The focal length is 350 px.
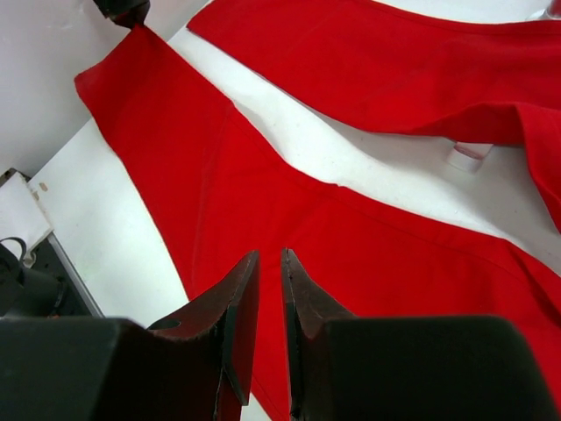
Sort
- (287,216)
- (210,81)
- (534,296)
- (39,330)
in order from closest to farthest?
(39,330)
(534,296)
(287,216)
(210,81)

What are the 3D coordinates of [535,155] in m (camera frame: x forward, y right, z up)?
(0.267, 0.198, 0.045)

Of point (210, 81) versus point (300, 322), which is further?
point (210, 81)

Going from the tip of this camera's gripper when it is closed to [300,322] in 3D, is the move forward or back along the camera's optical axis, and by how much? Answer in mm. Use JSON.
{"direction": "back", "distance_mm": 73}

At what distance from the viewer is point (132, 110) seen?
1.864ft

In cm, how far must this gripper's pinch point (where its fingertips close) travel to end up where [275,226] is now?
23.6

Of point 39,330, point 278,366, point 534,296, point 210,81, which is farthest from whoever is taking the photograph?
point 210,81

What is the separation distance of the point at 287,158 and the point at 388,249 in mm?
168

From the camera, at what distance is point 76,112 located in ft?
2.05

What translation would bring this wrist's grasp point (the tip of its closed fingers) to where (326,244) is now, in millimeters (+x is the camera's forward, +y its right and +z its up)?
(206, 51, -13)

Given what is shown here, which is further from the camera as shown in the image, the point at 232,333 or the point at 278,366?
the point at 278,366

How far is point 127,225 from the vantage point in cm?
47.3

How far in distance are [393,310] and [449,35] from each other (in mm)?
339

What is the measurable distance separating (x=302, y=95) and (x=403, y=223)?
0.23 metres

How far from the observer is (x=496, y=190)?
1.064 feet

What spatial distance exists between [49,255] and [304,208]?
1.264ft

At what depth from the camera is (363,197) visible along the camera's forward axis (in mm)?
365

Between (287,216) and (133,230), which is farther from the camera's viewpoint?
(133,230)

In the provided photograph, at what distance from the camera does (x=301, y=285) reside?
4.02 inches

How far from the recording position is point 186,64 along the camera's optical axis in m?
0.57

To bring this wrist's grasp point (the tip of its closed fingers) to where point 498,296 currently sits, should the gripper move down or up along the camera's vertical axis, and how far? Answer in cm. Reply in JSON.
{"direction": "down", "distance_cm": 4.8}

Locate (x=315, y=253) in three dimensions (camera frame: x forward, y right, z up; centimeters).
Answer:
(35.5, 3.4, -4.2)

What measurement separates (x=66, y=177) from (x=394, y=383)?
2.155 feet

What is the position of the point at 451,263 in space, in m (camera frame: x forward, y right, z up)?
(0.305, 0.150, -0.045)

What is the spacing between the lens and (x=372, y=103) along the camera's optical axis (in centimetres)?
41.1

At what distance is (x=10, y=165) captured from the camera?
61.0cm

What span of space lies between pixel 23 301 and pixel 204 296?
422 millimetres
